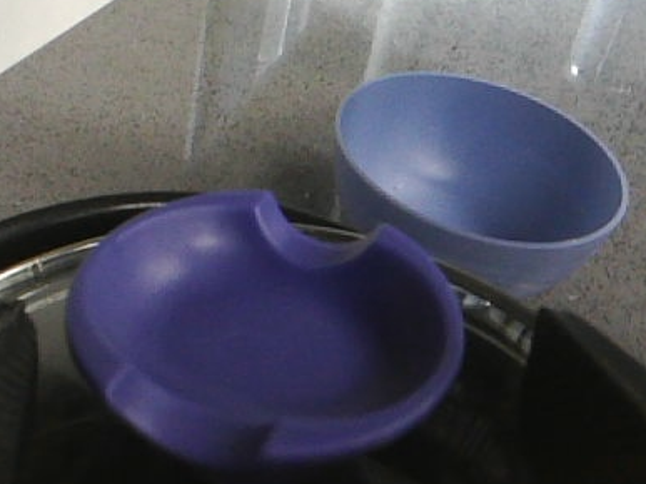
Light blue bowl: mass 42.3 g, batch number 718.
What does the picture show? A purple-blue cupped piece with a notched rim sits on a dark, shiny round object, with a light blue bowl behind it on a speckled grey surface.
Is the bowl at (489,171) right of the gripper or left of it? Right
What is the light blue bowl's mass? The light blue bowl's mass is 42.3 g.
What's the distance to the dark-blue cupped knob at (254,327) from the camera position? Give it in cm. 13.4 centimeters
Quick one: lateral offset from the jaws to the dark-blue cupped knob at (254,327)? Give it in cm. 0.5 centimeters to the left
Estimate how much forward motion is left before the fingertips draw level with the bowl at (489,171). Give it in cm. 35.0 centimeters
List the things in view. A purple-blue cupped piece, a dark round object with a shiny rim, a light blue bowl and dark gripper fingers.
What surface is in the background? A speckled grey countertop
